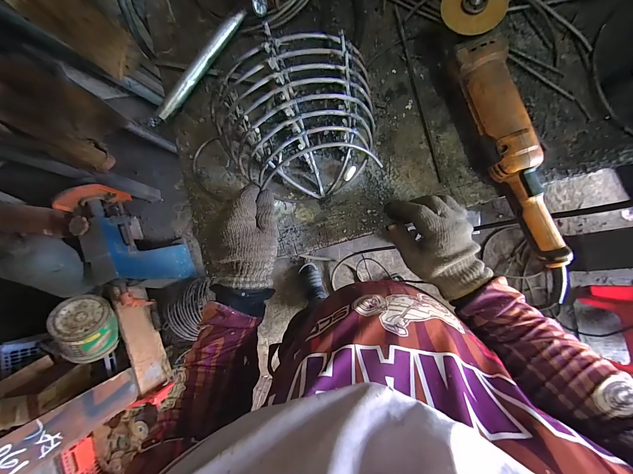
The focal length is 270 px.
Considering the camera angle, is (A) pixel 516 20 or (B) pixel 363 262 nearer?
(A) pixel 516 20

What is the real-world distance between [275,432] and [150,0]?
0.66m

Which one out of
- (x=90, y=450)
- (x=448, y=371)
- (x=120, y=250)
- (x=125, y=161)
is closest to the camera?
(x=448, y=371)

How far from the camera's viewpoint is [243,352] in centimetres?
33.5

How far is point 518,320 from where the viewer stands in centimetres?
31.8

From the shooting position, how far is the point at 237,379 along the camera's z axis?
322mm

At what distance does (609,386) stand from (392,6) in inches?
22.27

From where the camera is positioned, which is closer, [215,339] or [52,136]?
[215,339]

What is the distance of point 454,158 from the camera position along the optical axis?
0.41 m

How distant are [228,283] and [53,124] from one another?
2.637 feet

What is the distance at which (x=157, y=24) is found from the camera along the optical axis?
1.542 feet

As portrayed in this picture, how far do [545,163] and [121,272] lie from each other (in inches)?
48.12

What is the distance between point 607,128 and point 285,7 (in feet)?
1.67

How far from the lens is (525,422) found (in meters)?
0.18

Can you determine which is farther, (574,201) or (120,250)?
(574,201)

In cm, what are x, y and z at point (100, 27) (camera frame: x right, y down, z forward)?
(-62.2, -60.5, 78.5)

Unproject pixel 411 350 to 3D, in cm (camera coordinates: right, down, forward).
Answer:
(8.8, 10.5, 25.4)

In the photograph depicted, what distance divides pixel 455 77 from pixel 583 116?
0.21 metres

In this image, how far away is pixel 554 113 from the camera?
15.87 inches

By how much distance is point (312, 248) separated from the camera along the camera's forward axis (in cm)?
41.2

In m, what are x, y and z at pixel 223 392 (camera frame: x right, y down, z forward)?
(-0.104, 0.173, 0.304)

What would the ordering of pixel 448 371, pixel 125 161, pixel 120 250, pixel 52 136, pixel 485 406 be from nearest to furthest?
pixel 485 406
pixel 448 371
pixel 52 136
pixel 120 250
pixel 125 161

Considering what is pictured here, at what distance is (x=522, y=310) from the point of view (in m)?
0.33
